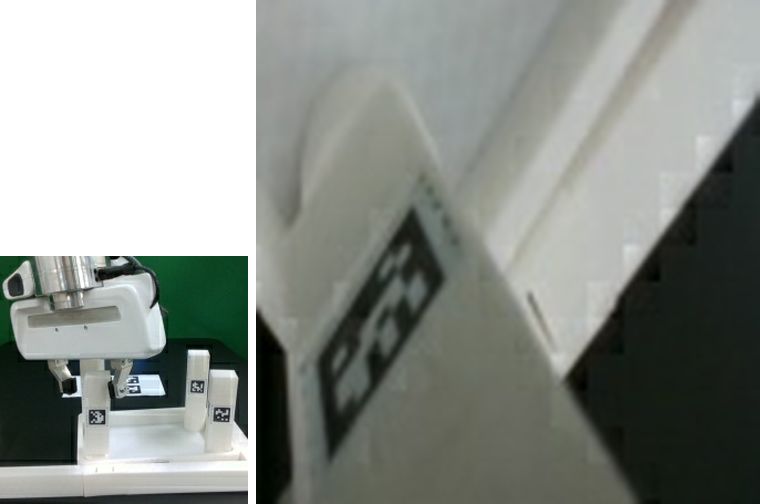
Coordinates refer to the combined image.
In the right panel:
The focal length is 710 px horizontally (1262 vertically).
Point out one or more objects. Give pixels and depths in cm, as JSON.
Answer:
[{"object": "leg", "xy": [399, 420], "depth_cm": 8.7}]

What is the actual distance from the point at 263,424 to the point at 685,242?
124 millimetres

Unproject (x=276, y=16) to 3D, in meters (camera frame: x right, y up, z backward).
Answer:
(-0.057, 0.033, -0.170)

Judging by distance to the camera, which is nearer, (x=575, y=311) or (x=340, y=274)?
(x=340, y=274)

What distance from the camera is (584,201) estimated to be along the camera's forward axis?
174mm

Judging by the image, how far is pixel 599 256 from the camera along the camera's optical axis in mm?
177

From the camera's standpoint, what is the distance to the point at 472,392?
0.080 m

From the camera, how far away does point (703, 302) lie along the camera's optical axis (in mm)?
223

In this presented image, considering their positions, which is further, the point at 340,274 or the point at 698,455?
the point at 698,455

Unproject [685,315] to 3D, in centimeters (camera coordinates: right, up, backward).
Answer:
(5.2, -1.1, -22.3)

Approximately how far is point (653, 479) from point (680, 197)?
0.230 ft

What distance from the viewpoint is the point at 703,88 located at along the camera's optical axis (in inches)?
6.92

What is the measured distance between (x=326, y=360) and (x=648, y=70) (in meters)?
0.094

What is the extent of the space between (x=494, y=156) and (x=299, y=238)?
54 mm

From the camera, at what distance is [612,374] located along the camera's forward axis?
0.720 ft

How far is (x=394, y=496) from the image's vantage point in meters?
0.080

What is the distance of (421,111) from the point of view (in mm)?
186
